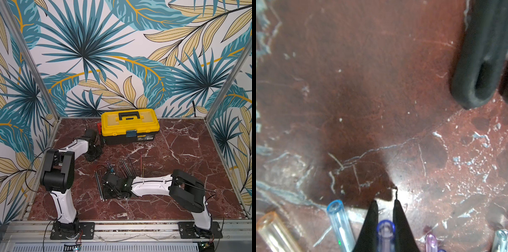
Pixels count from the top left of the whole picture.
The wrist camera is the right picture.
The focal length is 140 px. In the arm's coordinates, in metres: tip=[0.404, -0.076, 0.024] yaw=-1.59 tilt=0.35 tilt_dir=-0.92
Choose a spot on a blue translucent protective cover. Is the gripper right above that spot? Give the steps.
Blue translucent protective cover: pixel (385, 232)
Spot straight below the gripper: (385, 205)
Offset right in the image: about -0.004 m
Offset up in the image: about -0.005 m
Image right, in the arm's axes = (cos(yaw), sin(yaw)) = (cos(-1.59), sin(-1.59)) = (-0.019, -1.000)
Image up, in the arm's axes = (-sin(yaw), cos(yaw)) = (1.000, -0.019)
Move = offset right * image right + offset up * image up = -0.004 * (-0.019, -1.000) + (-0.005) * (1.000, -0.019) = (-0.005, 0.004) m
Goal = tip + move = (0.404, -0.076) + (-0.005, 0.004) = (0.399, -0.072) m
Length of the move = sqrt((-0.005)^2 + 0.004^2) = 0.006 m
Lined up (within 0.02 m)? 0.006 < 0.02, so yes
